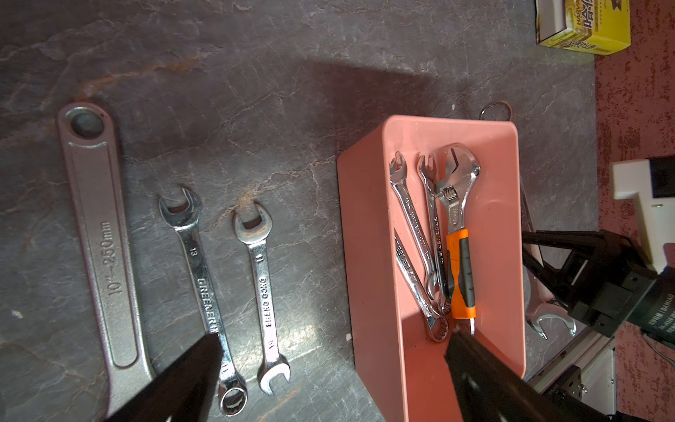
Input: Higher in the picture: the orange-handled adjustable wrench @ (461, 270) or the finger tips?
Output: The orange-handled adjustable wrench @ (461, 270)
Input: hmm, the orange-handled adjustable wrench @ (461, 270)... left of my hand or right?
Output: Right
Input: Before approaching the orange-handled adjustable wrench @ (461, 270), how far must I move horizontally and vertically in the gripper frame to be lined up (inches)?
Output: Right: 6 inches; down: 4 inches
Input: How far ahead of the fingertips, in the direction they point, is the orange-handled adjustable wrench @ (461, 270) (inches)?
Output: Approx. 6 inches
